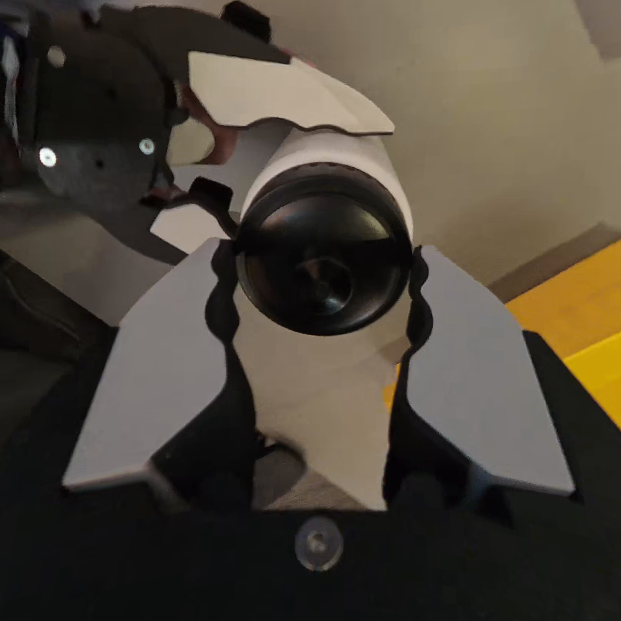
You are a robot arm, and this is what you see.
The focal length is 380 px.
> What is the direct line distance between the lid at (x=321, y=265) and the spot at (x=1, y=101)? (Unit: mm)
106
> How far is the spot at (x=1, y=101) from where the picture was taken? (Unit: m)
0.109
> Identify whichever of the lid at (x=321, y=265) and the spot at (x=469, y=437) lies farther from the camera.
lid at (x=321, y=265)
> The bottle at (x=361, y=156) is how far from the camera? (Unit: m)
0.141
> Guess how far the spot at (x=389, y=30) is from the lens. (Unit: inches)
10.1
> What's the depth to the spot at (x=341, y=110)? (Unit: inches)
6.2
